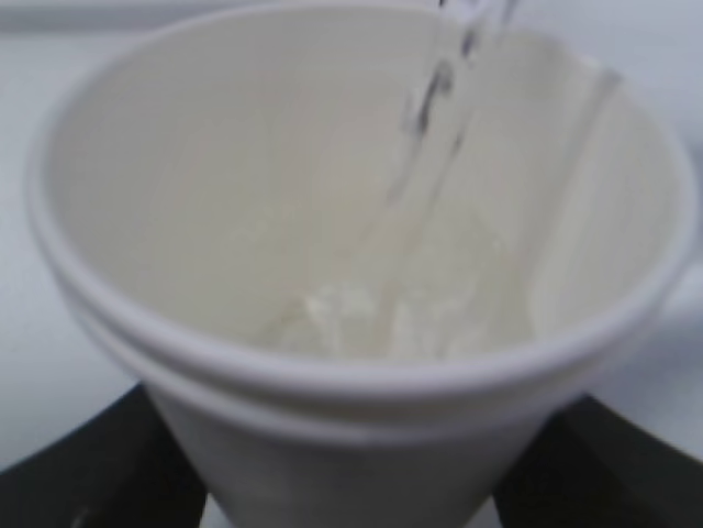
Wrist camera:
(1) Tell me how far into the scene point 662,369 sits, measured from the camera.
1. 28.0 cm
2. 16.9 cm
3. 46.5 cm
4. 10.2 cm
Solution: 2. 16.9 cm
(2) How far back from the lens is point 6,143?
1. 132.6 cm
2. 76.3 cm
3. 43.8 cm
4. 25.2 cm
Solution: 4. 25.2 cm
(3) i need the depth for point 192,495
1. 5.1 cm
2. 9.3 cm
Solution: 2. 9.3 cm
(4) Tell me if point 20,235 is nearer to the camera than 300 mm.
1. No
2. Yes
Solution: 2. Yes
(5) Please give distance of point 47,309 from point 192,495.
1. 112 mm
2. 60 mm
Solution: 1. 112 mm
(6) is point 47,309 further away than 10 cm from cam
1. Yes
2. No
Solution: 1. Yes
